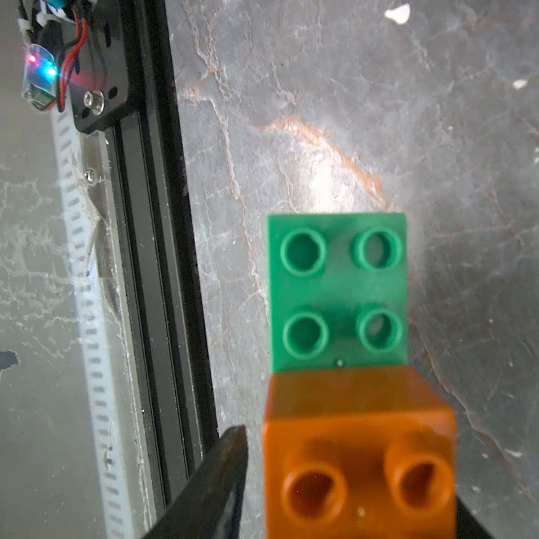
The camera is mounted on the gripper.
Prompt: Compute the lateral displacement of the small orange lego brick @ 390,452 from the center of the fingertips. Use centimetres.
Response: right 1.3

